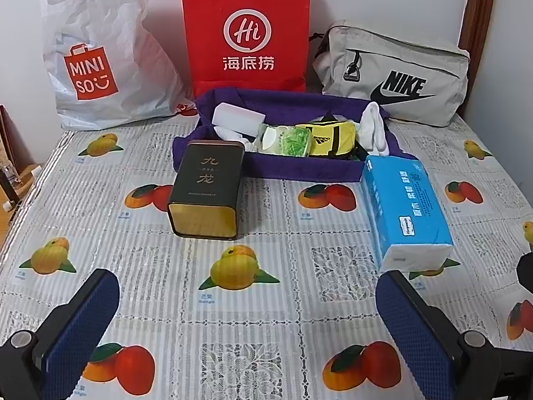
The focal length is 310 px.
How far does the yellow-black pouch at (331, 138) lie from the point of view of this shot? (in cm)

about 48.2 cm

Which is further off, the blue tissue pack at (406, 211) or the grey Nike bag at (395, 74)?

the grey Nike bag

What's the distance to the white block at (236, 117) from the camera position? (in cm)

about 50.4 cm

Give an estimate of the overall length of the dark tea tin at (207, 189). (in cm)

about 13.3 cm

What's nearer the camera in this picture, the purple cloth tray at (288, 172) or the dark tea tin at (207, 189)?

the dark tea tin

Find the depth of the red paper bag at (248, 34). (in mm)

about 522 mm

